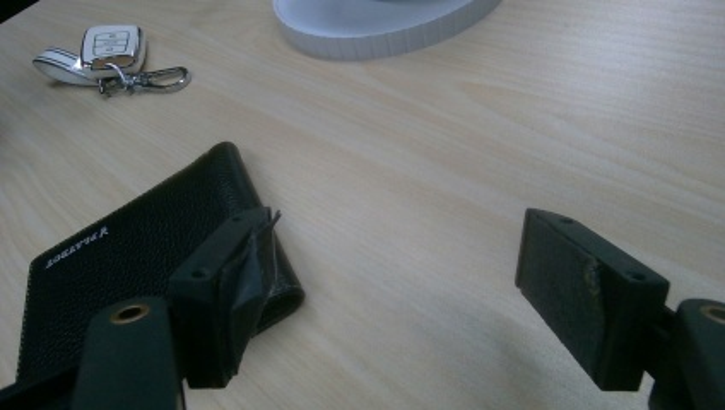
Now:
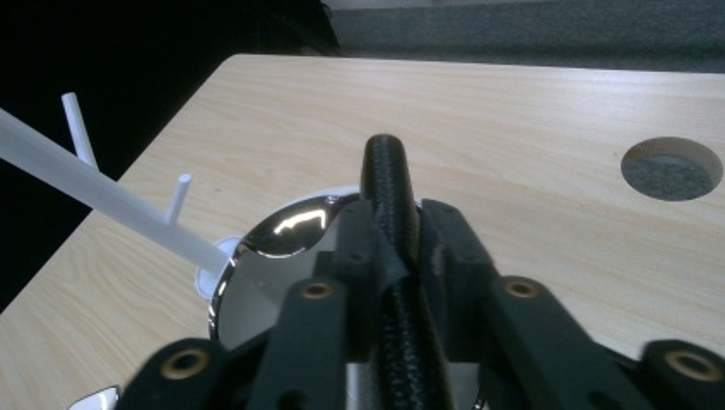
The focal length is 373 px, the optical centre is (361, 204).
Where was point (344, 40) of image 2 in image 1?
out of view
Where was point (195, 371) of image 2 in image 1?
on the gripper
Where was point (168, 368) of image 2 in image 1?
on the gripper
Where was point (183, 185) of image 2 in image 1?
out of view
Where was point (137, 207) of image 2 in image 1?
out of view
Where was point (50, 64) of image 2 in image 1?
out of view
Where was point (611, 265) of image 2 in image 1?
out of view
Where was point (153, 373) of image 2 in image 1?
on the gripper
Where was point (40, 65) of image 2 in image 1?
out of view
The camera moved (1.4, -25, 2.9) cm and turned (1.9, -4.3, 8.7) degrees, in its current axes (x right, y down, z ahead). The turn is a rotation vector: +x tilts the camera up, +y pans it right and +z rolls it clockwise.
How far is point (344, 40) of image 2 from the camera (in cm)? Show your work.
Match in image 1: out of view, so can't triangulate
Depth ~ 172.4 cm
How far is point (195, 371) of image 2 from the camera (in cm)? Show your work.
Match in image 1: it moves with the camera, so can't triangulate
Depth ~ 5.4 cm
